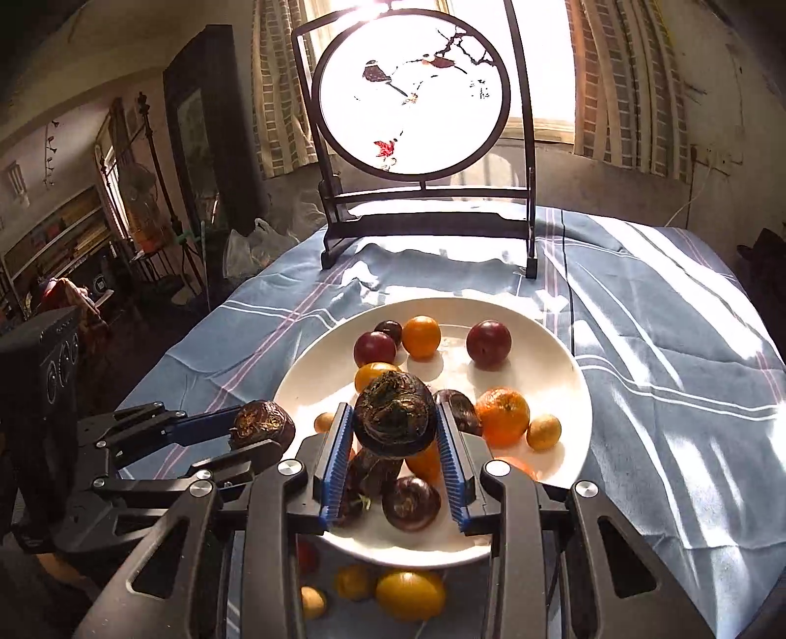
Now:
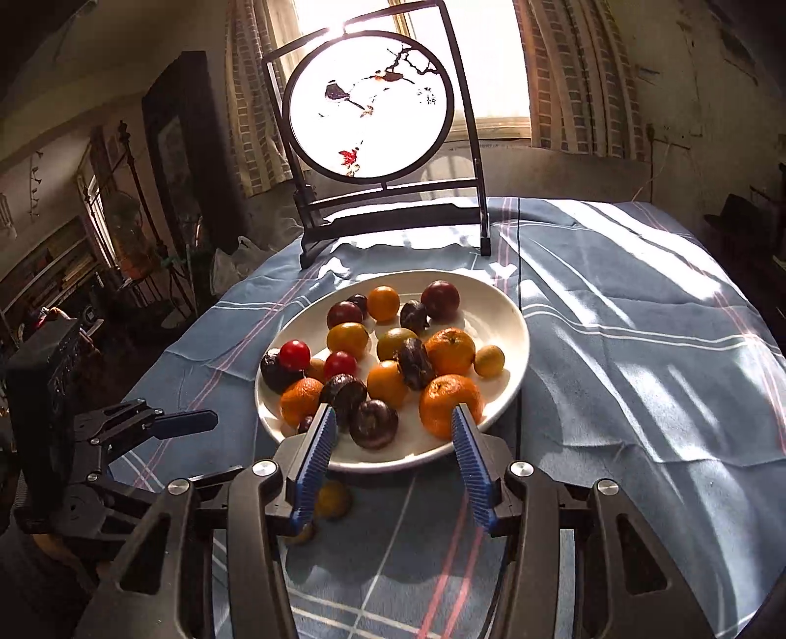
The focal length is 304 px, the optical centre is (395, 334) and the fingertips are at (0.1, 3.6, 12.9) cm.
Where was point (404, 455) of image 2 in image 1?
[440, 544]
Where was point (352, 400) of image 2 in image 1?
[389, 471]
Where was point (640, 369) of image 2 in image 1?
[685, 441]
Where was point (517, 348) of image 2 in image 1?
[574, 416]
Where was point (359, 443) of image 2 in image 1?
[392, 522]
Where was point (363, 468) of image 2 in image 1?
[394, 562]
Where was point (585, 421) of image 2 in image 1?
[631, 505]
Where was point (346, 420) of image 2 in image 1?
[379, 491]
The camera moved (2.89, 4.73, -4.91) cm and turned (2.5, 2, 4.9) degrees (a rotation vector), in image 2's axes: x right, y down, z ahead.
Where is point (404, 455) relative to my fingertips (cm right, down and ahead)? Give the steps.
Same point in image 1: (440, 544)
Lens distortion: too large to triangulate
Depth by eye ~ 20.2 cm
Right of the camera ~ 0.6 cm
Down from the camera ~ 8.5 cm
From the fingertips = (right, down, depth) - fingertips = (0.6, 8.5, 20.2) - (0.1, 3.6, 12.9) = (0.5, 4.9, 7.3) cm
Would the fingertips close on that exact spot? no
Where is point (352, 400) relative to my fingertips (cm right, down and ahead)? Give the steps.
Same point in image 1: (389, 471)
Lens distortion: too large to triangulate
Depth by eye ~ 22.3 cm
Right of the camera = (x - centre x) * depth / focal length = (352 - 395) * 22.3 / 304 = -3.2 cm
Down from the camera = (y - centre y) * depth / focal length = (400 - 334) * 22.3 / 304 = 4.8 cm
From the fingertips = (right, down, depth) - fingertips = (-3.2, 4.8, 22.3) - (0.1, 3.6, 12.9) = (-3.3, 1.2, 9.4) cm
Would the fingertips close on that exact spot? no
